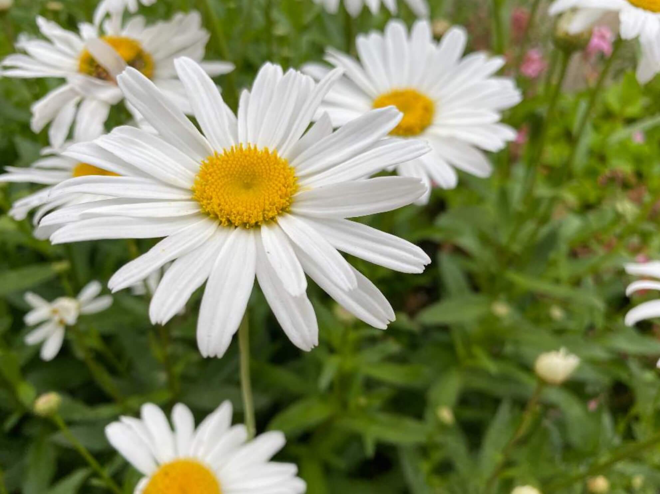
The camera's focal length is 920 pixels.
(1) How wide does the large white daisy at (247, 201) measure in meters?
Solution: Approximately 0.083 meters.
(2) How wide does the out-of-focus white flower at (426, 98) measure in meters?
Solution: Approximately 0.065 meters.
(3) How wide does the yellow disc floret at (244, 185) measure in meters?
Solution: Approximately 0.024 meters.
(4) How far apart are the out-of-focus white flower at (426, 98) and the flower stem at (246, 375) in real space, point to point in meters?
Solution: Approximately 0.119 meters.
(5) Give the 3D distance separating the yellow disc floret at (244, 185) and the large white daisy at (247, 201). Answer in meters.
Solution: Approximately 0.004 meters.
